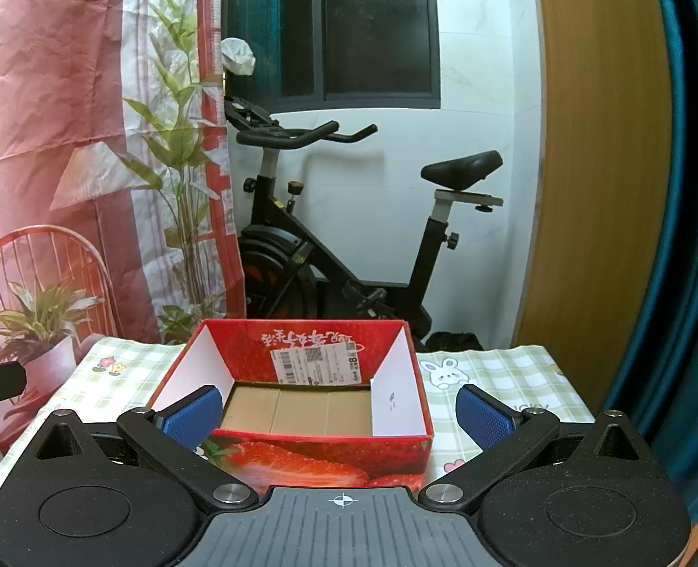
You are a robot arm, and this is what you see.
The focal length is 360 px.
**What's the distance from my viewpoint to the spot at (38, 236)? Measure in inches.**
19.9 inches

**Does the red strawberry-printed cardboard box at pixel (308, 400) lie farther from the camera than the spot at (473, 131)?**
no

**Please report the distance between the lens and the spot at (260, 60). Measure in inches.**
57.5 inches

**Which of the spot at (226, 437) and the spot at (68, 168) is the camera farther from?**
the spot at (68, 168)

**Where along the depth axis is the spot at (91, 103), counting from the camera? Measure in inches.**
22.0 inches

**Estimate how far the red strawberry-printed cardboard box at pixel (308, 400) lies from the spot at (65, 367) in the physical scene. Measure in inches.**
21.7 inches

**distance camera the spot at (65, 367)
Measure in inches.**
23.0 inches

